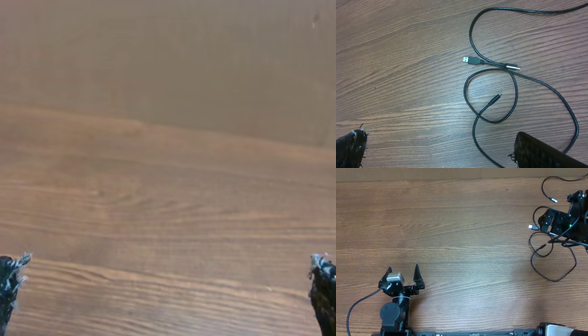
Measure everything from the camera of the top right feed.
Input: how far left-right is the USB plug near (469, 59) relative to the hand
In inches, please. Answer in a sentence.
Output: The side-to-side move that centers the gripper on the USB plug near (469, 59) is 2.4 in to the right.
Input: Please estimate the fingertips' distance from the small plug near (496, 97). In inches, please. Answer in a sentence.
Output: The distance from the fingertips to the small plug near (496, 97) is 10.2 in.
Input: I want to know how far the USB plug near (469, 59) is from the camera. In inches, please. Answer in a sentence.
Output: In camera coordinates, the USB plug near (469, 59) has a depth of 13.5 in.
